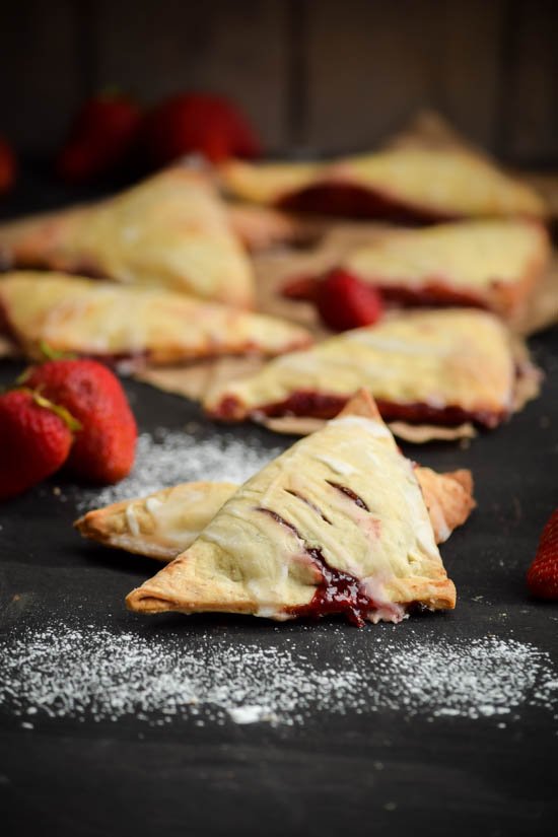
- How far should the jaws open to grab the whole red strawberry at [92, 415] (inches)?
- About 1.2 inches.
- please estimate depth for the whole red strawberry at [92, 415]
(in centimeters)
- About 61.9 centimeters.
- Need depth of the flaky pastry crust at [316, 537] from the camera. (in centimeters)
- About 53.9 centimeters.
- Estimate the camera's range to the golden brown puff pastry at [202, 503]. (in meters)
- About 0.572 meters.
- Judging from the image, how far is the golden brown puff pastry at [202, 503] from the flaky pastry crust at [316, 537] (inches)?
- About 2.0 inches.
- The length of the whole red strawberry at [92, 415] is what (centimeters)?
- About 4.8 centimeters.
